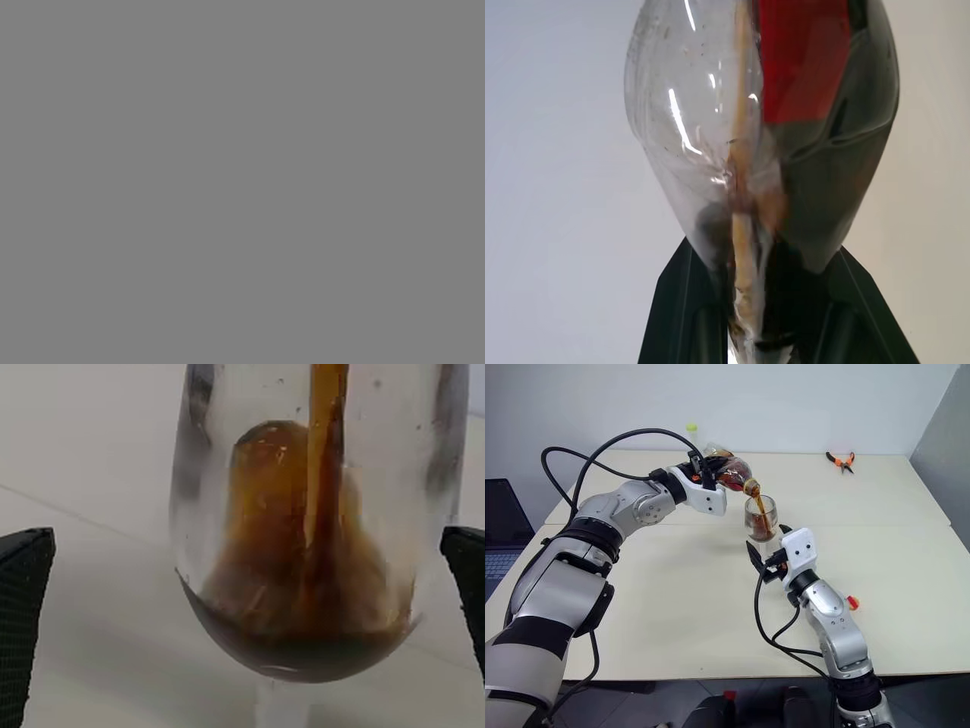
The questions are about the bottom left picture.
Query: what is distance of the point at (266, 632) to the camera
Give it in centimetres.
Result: 14.2 centimetres
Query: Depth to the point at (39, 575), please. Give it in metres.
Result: 0.092 metres
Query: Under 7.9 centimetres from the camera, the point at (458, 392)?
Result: no
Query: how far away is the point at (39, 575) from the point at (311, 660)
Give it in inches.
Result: 2.9 inches
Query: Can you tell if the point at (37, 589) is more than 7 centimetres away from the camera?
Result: yes
